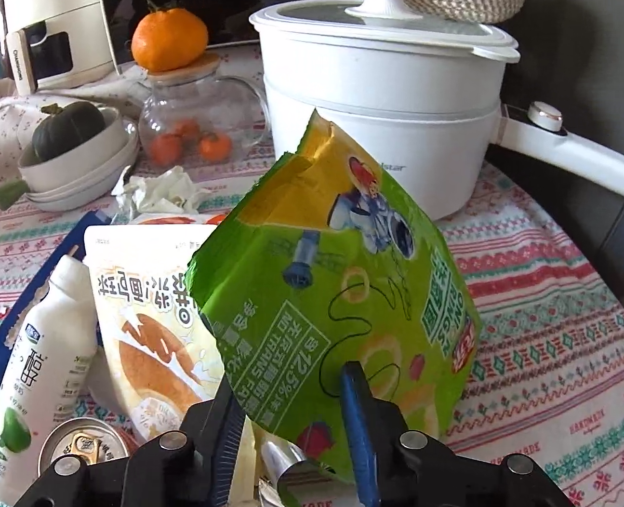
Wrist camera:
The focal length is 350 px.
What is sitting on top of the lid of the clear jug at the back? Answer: It is an orange fruit that looks like a mandarin.
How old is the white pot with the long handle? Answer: I can't tell the pot's age from a photo.
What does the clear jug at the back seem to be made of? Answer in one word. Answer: Glass
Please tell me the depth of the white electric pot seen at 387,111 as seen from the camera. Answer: 23.4 centimeters
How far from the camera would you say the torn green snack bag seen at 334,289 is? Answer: 9.9 centimeters
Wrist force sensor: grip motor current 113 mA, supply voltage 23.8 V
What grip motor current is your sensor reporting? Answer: 113 mA
